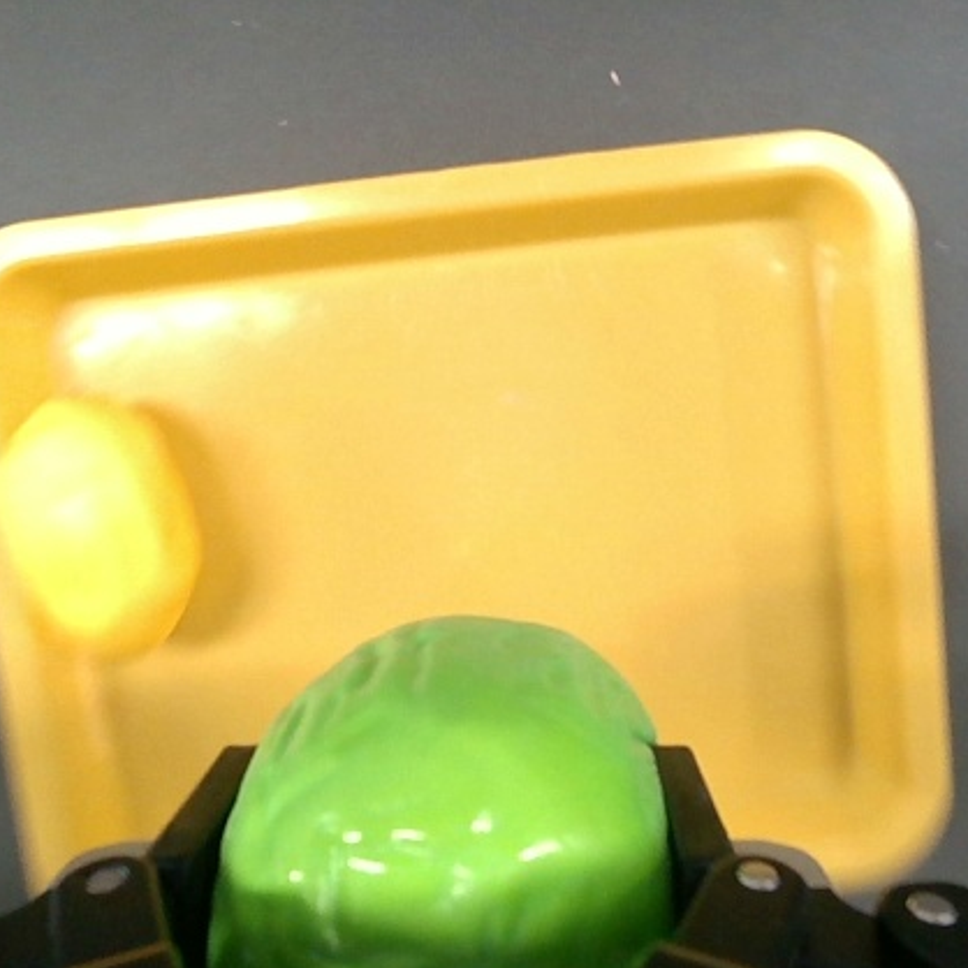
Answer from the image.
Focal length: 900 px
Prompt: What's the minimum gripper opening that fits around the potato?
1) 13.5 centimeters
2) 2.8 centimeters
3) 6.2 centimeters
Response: 3)

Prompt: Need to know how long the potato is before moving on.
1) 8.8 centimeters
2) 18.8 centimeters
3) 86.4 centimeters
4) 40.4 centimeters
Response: 1)

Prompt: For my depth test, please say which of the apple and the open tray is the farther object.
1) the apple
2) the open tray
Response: 2)

